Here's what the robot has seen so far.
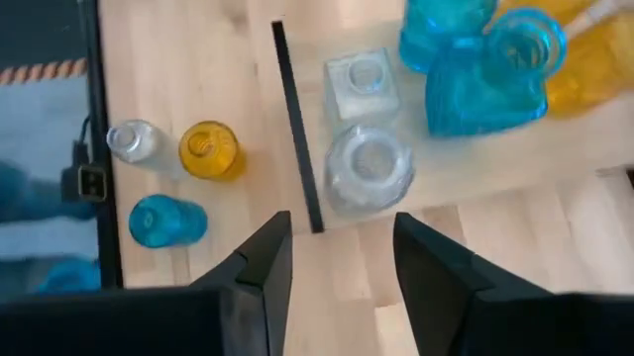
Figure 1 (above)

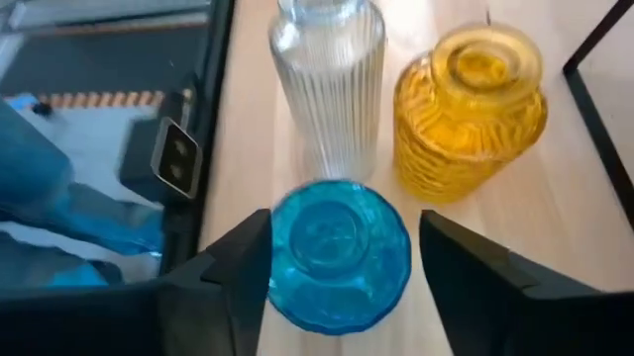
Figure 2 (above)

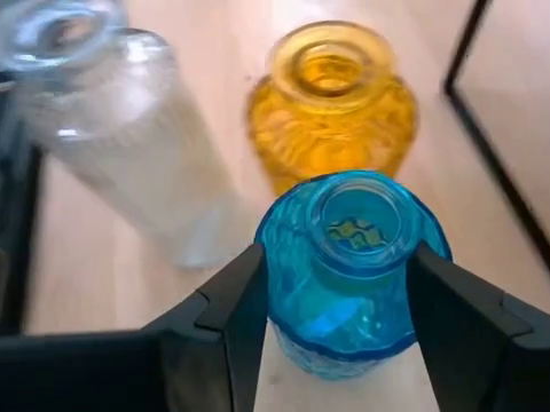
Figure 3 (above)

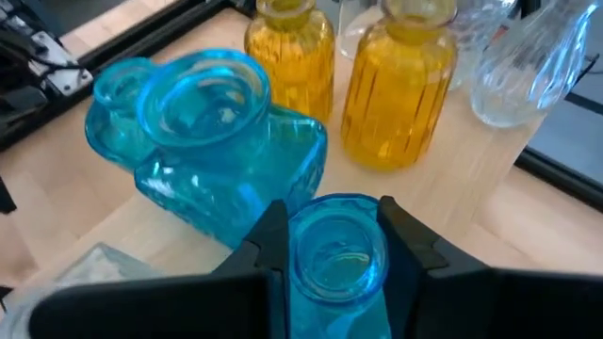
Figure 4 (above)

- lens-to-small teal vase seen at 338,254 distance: 9.4 cm
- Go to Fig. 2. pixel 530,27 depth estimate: 26.9 cm
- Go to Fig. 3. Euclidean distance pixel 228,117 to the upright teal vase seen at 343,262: 18.4 cm
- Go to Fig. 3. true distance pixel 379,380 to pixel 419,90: 18.3 cm
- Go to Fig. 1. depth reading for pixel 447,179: 29.7 cm
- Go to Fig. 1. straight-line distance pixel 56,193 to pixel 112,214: 9.8 cm
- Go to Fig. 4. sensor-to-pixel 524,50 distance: 19.5 cm
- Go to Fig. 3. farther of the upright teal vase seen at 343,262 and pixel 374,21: Pixel 374,21
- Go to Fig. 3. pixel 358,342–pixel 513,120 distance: 20.2 cm
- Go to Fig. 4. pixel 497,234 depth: 33.9 cm
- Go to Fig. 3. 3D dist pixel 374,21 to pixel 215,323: 28.6 cm
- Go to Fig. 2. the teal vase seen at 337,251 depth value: 11.7 cm
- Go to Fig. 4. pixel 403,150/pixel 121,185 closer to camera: Pixel 403,150
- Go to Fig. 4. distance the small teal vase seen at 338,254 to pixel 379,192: 13.1 cm
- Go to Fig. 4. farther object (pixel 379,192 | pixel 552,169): Pixel 552,169
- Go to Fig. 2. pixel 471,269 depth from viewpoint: 7.3 cm
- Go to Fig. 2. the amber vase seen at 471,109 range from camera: 13.4 cm
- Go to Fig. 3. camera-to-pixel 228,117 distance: 25.4 cm
